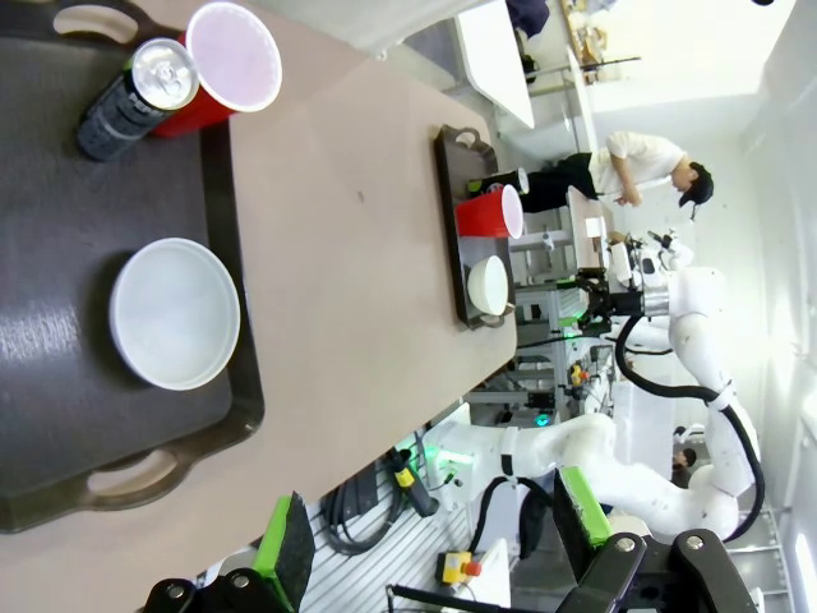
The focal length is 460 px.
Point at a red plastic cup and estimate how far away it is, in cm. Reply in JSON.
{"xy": [492, 213], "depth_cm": 80.2}
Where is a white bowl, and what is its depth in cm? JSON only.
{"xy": [174, 316], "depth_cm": 36.1}
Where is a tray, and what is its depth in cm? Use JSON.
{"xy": [81, 418], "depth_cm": 29.0}
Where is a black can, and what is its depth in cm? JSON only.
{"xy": [157, 82], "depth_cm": 23.4}
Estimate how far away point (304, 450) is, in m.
0.52
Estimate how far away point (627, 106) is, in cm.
447.7
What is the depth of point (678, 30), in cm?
374.9
